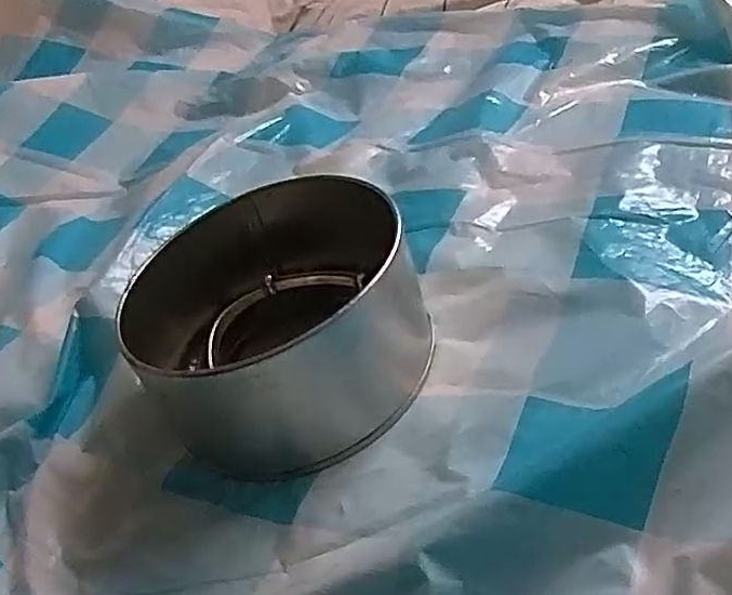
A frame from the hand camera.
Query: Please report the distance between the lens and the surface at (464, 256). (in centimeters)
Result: 25.5 centimeters
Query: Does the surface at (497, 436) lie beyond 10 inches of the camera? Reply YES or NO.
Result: NO
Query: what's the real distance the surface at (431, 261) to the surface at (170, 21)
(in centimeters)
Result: 46.8 centimeters
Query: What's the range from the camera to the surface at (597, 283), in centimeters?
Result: 22.1 centimeters
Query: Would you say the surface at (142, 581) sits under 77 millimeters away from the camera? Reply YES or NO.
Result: NO
